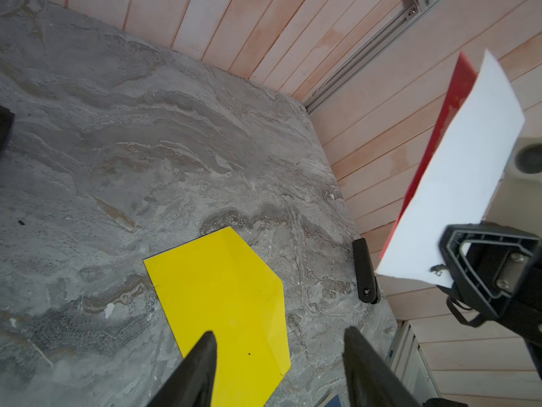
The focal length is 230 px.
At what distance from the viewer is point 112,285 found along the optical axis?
9.35 inches

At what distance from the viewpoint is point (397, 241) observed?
134mm

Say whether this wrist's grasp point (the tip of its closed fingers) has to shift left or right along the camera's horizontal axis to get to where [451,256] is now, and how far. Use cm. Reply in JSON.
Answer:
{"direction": "right", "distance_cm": 12.0}

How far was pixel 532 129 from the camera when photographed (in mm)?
490

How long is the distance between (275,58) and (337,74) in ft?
0.817

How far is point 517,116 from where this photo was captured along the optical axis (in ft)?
0.506

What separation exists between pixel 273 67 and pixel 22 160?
0.527 metres

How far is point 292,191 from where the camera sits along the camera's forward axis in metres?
0.518

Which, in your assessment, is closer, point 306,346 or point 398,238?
point 398,238

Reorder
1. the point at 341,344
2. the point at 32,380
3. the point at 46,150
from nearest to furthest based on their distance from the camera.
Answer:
the point at 32,380, the point at 46,150, the point at 341,344

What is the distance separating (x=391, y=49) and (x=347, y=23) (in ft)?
0.538

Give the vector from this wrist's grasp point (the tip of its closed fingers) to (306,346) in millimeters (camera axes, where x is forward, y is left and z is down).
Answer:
(283, -58, 173)

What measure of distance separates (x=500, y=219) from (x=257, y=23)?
51.0 cm

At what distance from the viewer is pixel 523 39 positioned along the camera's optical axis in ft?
1.588

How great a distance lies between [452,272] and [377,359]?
0.424ft

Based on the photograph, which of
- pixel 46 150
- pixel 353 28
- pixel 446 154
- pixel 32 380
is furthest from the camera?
pixel 353 28

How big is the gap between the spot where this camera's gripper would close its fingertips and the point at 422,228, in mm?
111

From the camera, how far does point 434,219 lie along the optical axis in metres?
0.141

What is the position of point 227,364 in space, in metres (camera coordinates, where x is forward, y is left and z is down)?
(0.279, 0.053, 0.186)

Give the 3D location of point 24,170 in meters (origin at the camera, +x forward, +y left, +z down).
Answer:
(0.228, 0.235, -0.029)

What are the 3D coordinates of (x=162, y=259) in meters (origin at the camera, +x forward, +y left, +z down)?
(0.277, 0.130, 0.063)

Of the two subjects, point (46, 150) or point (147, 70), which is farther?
point (147, 70)

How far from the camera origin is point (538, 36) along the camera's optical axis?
47.1 cm

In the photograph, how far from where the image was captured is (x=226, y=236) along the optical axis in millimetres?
350

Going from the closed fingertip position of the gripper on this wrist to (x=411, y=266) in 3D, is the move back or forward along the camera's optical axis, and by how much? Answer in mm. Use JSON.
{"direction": "forward", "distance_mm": 53}

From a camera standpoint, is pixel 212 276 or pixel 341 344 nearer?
pixel 212 276

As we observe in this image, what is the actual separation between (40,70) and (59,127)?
7.0 centimetres
